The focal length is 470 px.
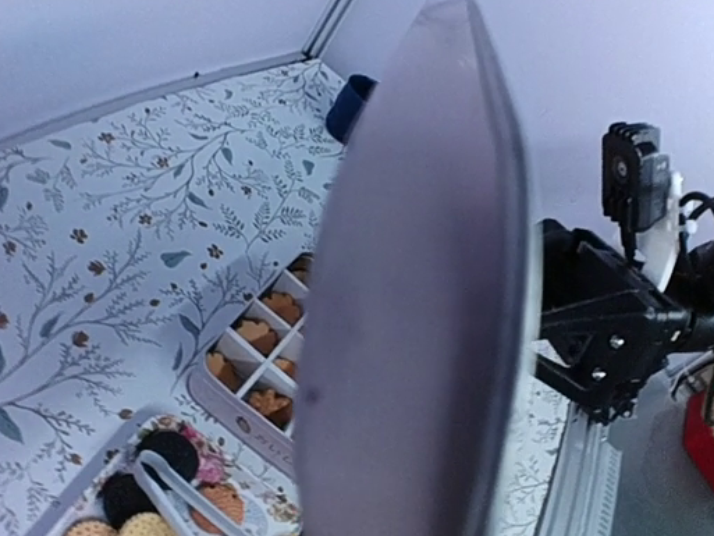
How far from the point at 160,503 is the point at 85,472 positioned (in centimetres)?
7.0

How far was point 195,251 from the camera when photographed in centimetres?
46.6

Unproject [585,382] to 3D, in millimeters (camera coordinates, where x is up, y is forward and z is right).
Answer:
(-60, 222, 117)

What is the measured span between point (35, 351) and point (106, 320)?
0.232ft

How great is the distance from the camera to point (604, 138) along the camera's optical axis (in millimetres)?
226

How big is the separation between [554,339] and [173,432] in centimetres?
28.4

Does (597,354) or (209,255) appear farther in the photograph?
(209,255)

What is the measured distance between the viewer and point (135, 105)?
0.537 metres

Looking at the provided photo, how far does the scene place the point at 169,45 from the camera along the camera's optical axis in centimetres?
54.8

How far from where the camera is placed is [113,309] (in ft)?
1.257

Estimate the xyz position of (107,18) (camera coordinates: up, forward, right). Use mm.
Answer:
(269, 424, -278)

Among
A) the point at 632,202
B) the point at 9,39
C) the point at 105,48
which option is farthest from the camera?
the point at 105,48

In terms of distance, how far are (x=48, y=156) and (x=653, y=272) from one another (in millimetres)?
547

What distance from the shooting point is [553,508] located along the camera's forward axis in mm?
493

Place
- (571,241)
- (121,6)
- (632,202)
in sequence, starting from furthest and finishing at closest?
(121,6), (571,241), (632,202)

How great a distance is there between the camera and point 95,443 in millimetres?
312

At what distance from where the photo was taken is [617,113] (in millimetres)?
674

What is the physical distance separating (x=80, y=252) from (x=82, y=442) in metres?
0.177

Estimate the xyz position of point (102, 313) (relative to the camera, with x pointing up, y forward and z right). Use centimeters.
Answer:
(-4.2, 37.6, -22.3)

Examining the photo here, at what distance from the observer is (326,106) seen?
762mm

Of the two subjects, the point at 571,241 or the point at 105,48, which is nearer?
the point at 571,241

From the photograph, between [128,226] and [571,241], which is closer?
[571,241]

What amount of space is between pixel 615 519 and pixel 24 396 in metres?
0.699
